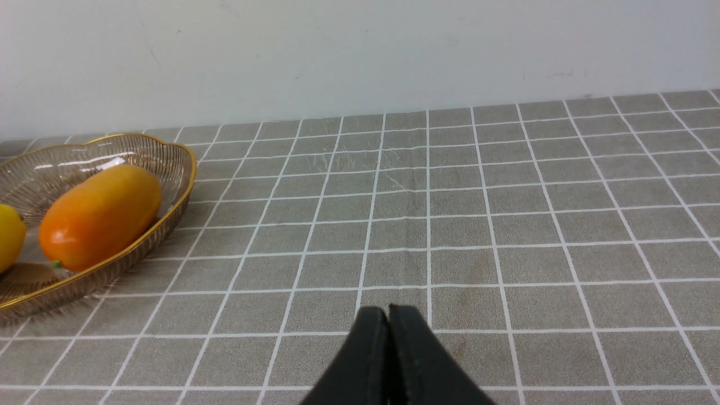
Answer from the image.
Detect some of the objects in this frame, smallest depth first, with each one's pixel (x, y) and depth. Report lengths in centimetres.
1. orange papaya: [100, 217], 38.2 cm
2. yellow fruit: [13, 232], 39.0 cm

